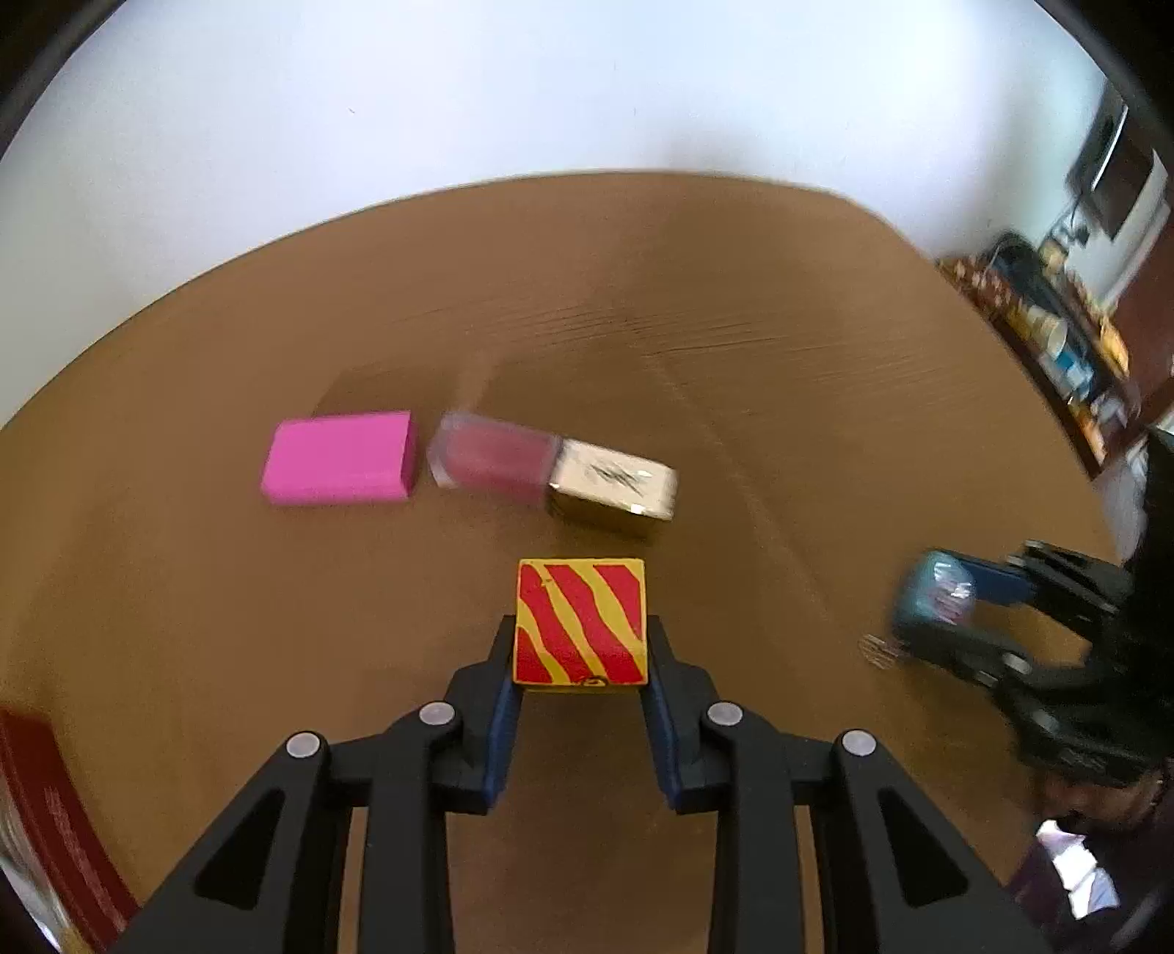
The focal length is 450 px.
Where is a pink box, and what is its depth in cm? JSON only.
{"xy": [341, 456], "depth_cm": 14.9}
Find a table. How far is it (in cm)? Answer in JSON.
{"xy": [733, 329], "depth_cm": 21.8}
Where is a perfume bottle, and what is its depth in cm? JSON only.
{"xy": [551, 478], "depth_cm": 14.5}
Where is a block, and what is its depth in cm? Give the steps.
Position in the image: (580, 624)
Opposite edges: (515, 624), (646, 624)
Span in pixels = 646 − 515 = 131 px
Real span ≈ 2.9 cm
Depth = focal length × real span / span in pixels = 450 × 2.9 / 131 = 10.0 cm
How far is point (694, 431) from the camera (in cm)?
18.4
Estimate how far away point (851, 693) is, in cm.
13.8
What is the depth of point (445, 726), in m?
0.07
